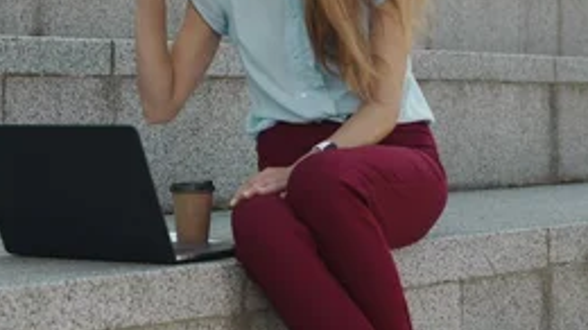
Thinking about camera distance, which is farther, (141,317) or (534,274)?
(534,274)

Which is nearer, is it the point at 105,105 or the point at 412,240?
the point at 412,240

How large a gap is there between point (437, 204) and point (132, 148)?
0.96 meters

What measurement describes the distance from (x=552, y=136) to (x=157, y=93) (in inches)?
123

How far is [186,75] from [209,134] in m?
1.14

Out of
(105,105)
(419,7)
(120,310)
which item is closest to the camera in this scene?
(120,310)

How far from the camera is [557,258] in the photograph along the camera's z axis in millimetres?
4950

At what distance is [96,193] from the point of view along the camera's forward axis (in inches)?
147

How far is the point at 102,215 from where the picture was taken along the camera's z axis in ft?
12.3

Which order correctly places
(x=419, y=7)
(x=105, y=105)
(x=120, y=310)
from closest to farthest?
1. (x=120, y=310)
2. (x=419, y=7)
3. (x=105, y=105)

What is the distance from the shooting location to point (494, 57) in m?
6.87

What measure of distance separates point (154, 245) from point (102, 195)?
15cm

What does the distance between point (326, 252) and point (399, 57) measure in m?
0.60

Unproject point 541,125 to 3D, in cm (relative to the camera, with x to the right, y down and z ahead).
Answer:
(98, -16, 708)

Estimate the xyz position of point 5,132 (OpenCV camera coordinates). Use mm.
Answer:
(-615, -70, 3789)

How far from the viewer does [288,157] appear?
430 centimetres

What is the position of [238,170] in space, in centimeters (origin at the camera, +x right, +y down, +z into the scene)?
(-18, 2, 563)

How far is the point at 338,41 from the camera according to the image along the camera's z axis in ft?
13.6

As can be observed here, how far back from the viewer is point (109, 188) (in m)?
3.71

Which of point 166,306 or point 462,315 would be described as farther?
point 462,315

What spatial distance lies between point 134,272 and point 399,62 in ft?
2.95

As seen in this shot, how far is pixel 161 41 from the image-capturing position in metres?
4.28

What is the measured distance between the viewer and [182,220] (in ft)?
13.1
